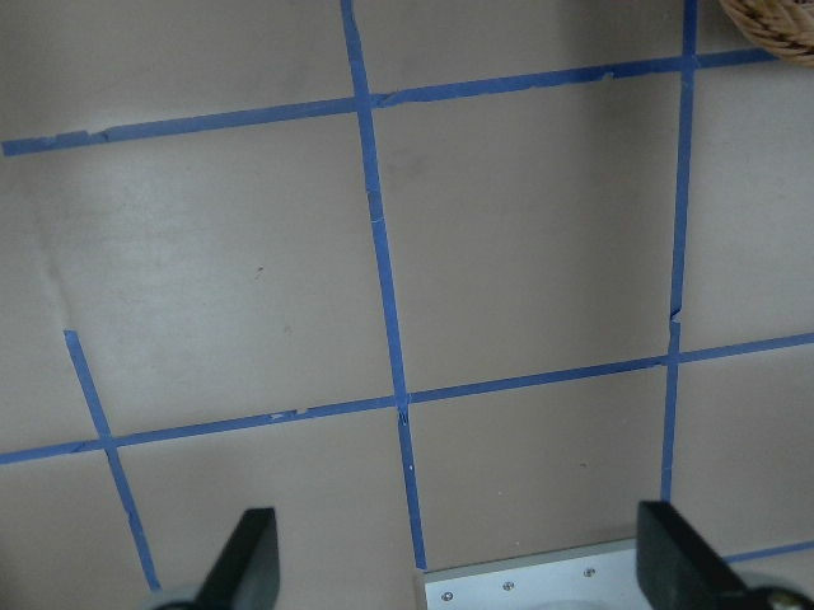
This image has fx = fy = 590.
camera range to the basket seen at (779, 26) ... 0.351 meters.
claw alignment to the basket ... Right: 0.207 meters, then up: 0.205 meters.
